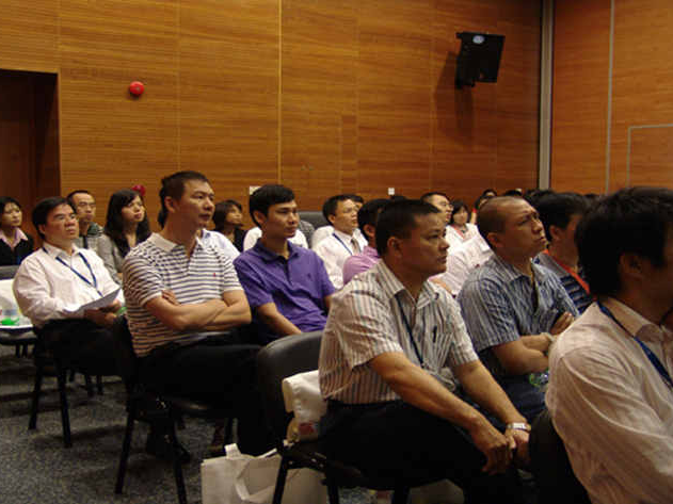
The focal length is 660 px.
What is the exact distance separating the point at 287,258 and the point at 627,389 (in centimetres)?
214

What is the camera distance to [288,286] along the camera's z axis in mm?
3195

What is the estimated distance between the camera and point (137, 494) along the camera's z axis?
273 centimetres

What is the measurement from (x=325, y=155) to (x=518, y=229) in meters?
6.87

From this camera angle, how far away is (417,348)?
6.46ft

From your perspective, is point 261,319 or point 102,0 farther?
point 102,0

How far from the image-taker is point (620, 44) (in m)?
10.3

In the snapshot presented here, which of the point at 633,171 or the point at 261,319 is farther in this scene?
the point at 633,171

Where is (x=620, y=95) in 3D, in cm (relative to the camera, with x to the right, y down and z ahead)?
(444, -245, 1035)

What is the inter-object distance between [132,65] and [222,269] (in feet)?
17.6

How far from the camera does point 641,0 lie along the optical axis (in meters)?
10.0

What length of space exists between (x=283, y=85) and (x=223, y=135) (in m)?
1.13

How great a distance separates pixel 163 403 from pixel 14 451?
1199 mm

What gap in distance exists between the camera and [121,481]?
2729mm

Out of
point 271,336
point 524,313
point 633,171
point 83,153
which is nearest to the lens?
point 524,313

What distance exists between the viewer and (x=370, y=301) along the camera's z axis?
1885 millimetres

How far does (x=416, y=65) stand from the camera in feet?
32.5

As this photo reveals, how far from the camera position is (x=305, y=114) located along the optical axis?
885cm

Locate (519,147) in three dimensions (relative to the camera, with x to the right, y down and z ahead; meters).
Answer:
(3.10, -1.77, 11.19)

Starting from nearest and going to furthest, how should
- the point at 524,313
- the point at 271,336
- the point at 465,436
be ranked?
the point at 465,436 → the point at 524,313 → the point at 271,336

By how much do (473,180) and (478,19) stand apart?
8.39ft

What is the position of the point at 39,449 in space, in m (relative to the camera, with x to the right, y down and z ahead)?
(-1.46, 0.97, 3.24)
